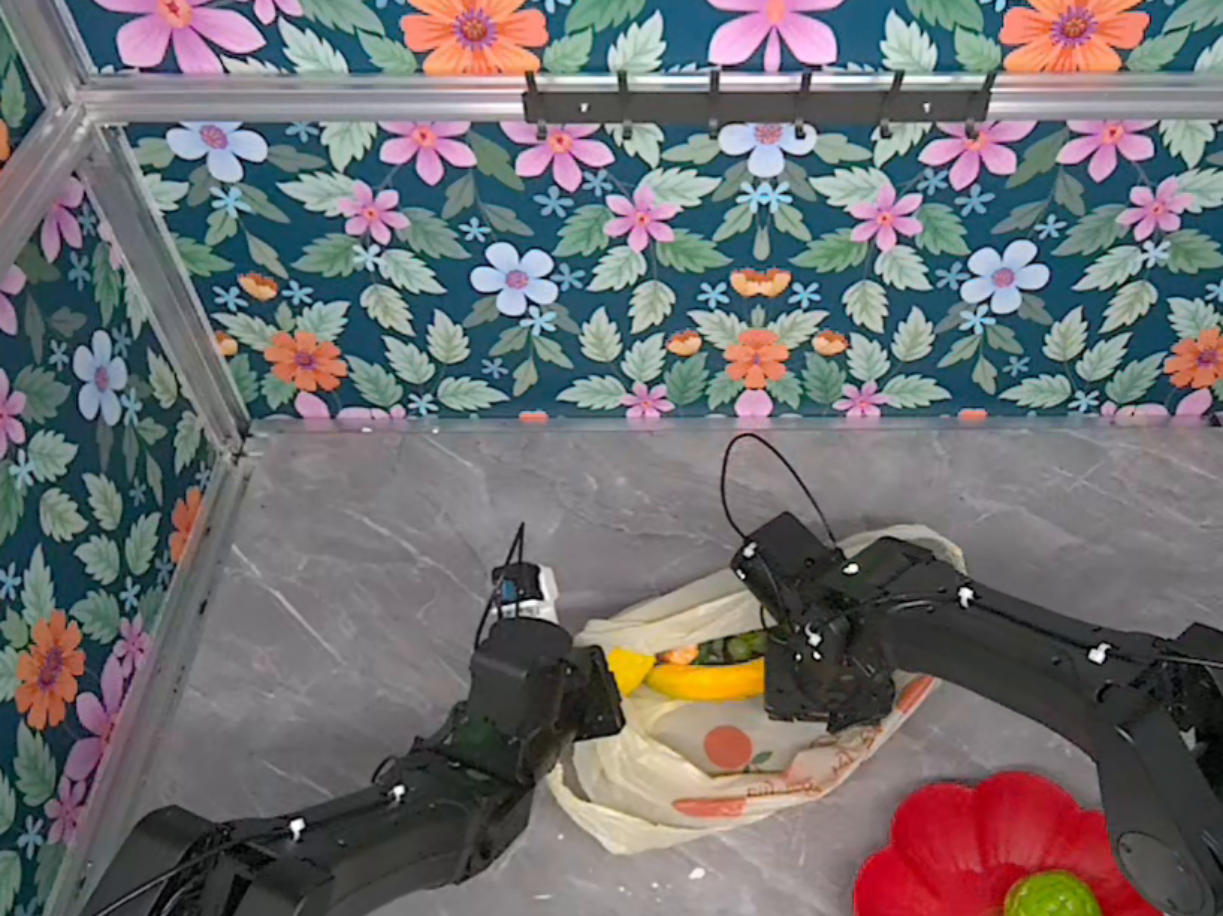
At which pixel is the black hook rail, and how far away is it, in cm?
(900, 102), 93.3 cm
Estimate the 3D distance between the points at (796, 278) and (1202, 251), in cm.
40.5
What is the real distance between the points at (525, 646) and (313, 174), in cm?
56.4
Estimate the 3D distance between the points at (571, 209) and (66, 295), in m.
0.462
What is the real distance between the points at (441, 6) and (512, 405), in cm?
44.6
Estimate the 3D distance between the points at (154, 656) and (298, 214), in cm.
46.1
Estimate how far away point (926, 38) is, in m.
0.927
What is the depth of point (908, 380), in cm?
122.5
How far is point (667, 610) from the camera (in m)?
0.965
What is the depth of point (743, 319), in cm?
116.5
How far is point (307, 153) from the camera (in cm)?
100.4
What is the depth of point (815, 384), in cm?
123.3
